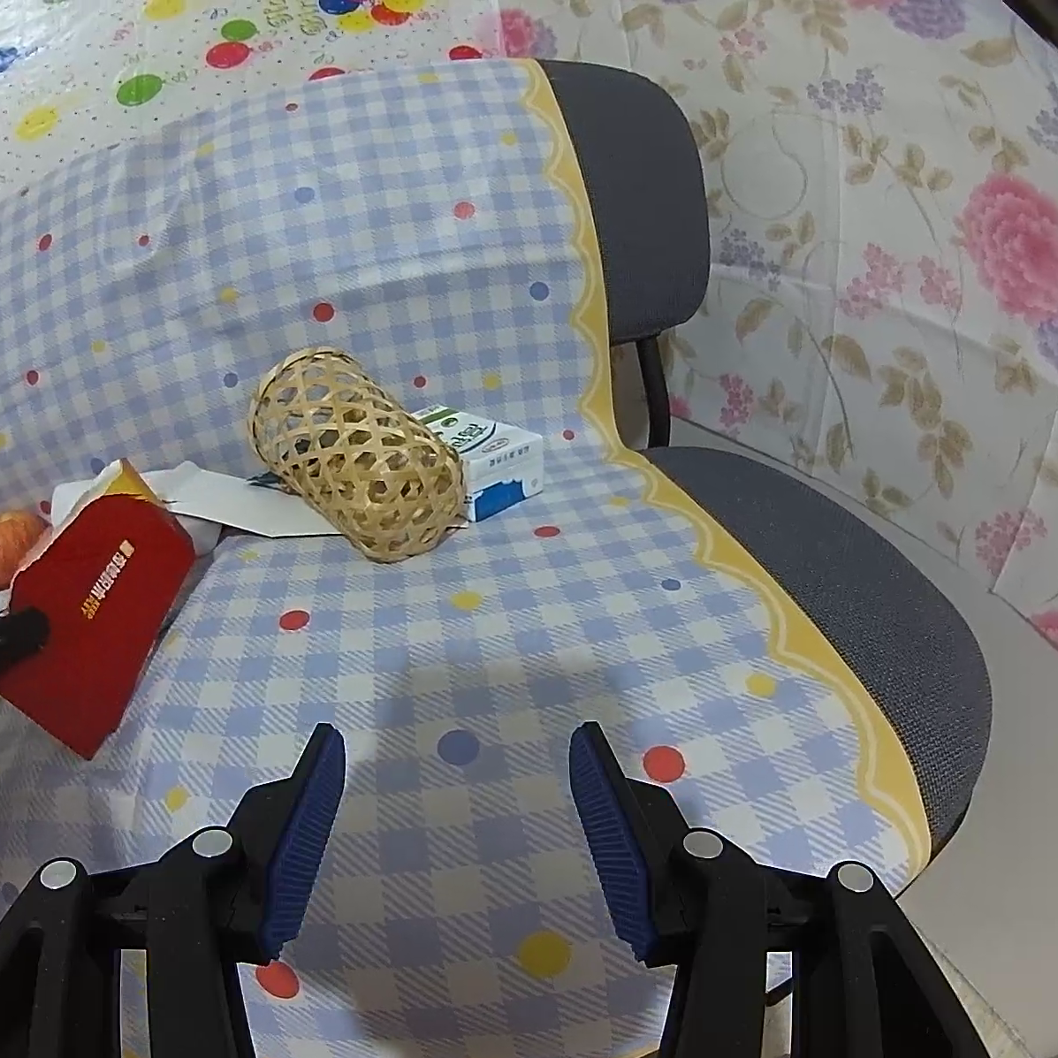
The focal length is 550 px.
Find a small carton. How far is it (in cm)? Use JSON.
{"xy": [504, 472], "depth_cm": 32.4}
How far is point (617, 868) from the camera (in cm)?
8.1
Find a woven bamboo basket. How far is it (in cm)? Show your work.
Pixel: (332, 437)
Edge pixels: (311, 503), (400, 406)
Size in pixels = √((400 - 311)² + (503 - 406)²) = 132 px
True size ≈ 7.1 cm
Depth = focal length × true size / size in pixels = 550 × 7.1 / 132 = 29.6 cm
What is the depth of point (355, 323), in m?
0.357
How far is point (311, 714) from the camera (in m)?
0.206
